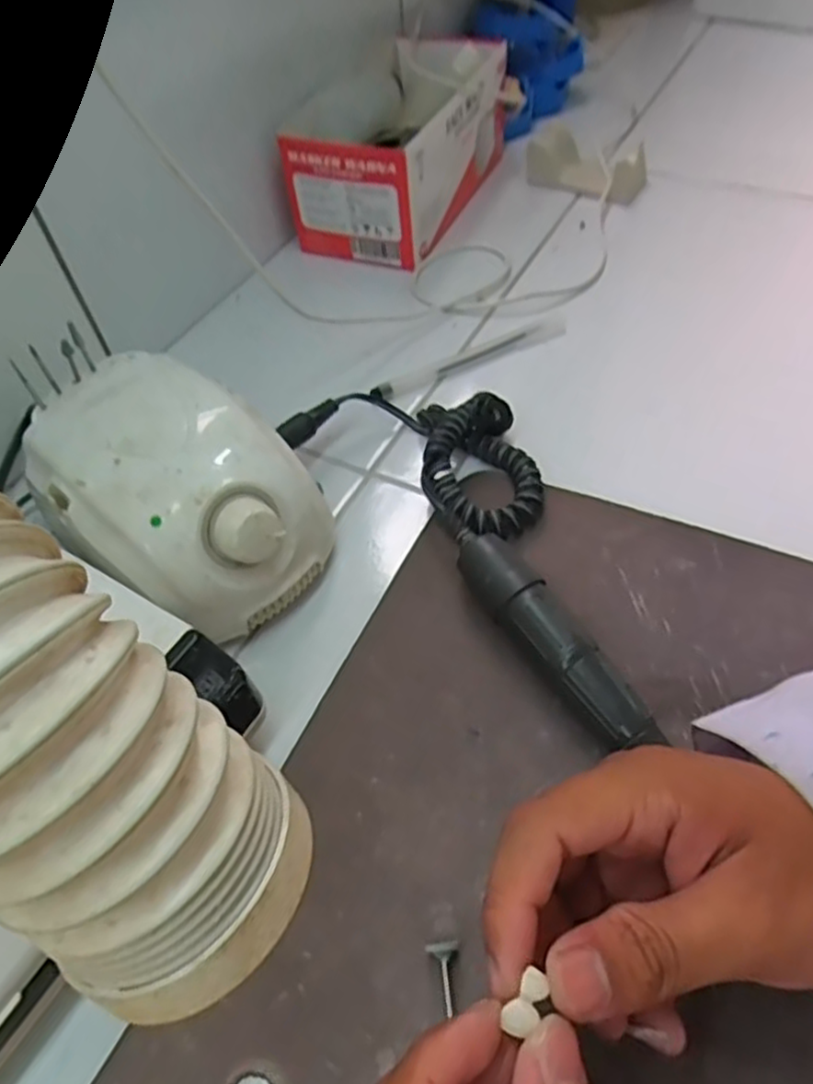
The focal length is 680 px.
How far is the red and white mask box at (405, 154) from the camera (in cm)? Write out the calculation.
Opposite edges: (405, 36), (405, 271)
True size ~ 19.1 cm
Size in the image = 271 - 36 = 235 px
Depth = focal length * true size / size in the image = 680 * 19.1 / 235 = 55.3 cm
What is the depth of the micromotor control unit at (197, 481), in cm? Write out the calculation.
Opposite edges: (37, 402), (319, 577)
True size ~ 16.5 cm
Size in the image = sqrt((319 - 37)**2 + (577 - 402)**2) = 332 px
Depth = focal length * true size / size in the image = 680 * 16.5 / 332 = 33.8 cm
